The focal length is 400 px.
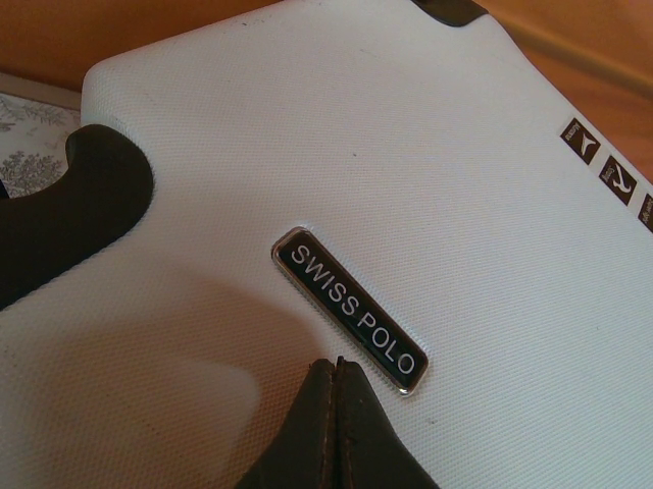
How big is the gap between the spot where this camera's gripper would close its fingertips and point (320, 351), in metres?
0.007

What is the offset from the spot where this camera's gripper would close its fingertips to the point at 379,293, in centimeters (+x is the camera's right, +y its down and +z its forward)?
(1.2, -1.9, 1.1)

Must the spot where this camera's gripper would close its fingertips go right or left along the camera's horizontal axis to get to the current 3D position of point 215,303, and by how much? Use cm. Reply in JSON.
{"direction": "left", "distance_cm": 2.8}

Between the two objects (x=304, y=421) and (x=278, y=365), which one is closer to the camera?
(x=304, y=421)

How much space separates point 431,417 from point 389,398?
1.1cm

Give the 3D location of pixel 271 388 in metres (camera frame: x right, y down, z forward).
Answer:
(-0.013, 0.033, 0.091)

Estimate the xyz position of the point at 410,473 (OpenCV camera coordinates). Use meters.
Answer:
(0.011, 0.029, 0.050)

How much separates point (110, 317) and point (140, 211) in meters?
0.028

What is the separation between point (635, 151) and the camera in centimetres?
49.0

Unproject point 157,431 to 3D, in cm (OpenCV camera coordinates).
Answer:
(-3.4, 3.8, 7.9)

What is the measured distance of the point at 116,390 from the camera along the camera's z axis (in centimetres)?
8.1

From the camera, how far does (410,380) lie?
0.098 meters

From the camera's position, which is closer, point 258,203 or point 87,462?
point 87,462

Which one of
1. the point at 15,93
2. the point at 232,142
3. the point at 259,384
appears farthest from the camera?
the point at 15,93

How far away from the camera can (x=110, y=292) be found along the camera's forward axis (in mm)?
89

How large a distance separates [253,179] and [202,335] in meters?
0.044

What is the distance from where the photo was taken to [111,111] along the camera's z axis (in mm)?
108

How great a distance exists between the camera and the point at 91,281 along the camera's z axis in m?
0.089

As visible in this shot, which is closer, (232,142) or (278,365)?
(278,365)

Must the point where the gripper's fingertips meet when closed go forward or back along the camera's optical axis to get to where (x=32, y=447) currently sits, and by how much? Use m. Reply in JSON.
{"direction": "back", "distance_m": 0.023}

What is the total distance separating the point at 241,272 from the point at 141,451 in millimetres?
43

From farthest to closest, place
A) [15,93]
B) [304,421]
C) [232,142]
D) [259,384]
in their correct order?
[15,93] → [232,142] → [259,384] → [304,421]

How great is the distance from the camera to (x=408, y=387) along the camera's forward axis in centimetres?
9.7

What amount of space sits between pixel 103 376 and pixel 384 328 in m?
0.065

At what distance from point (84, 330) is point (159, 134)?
2.15 inches

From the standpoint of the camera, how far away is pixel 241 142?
0.115 metres

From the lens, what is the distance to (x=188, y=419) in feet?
0.270
